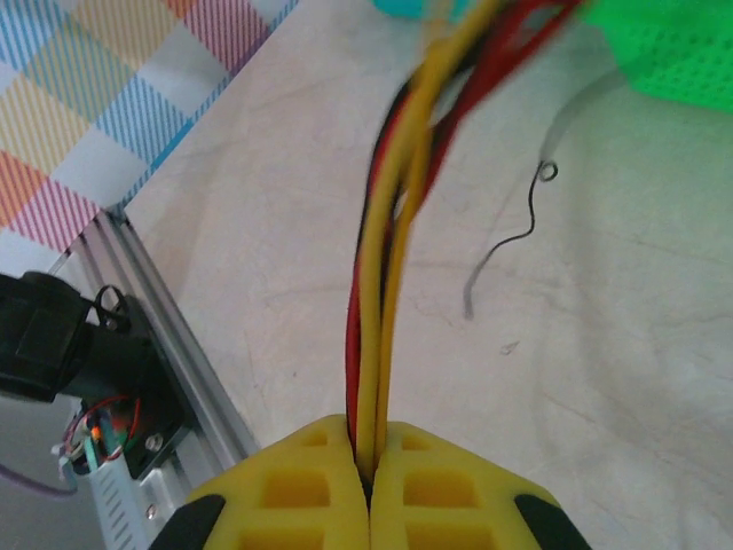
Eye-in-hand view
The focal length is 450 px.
Q1. What's the z-distance of the spot at (x=63, y=250) from the camera (m)? Tell me briefly.
A1. About 0.628 m from the camera.

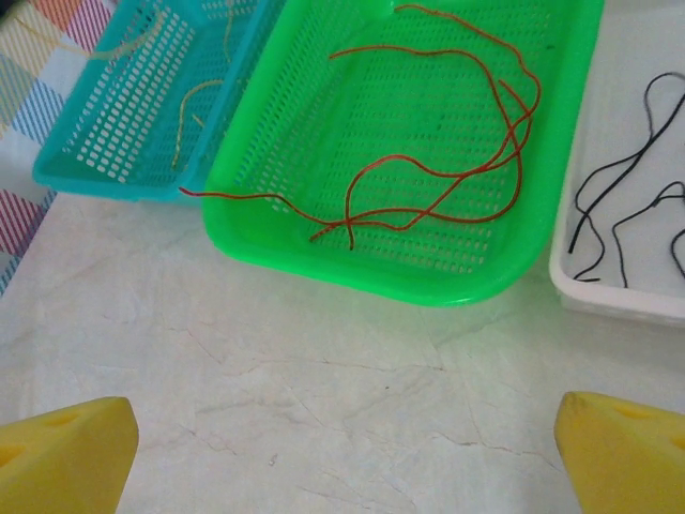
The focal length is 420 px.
Q2. What's the z-distance of the spot at (x=72, y=387) from the camera (m)? Tell me briefly.
A2. About 0.476 m from the camera.

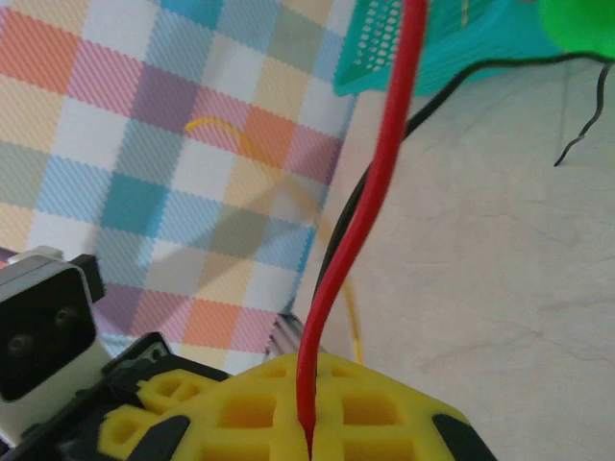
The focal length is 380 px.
Q3. What's the z-distance of the spot at (x=69, y=279) from the camera (m)? Tell me briefly.
A3. About 0.153 m from the camera.

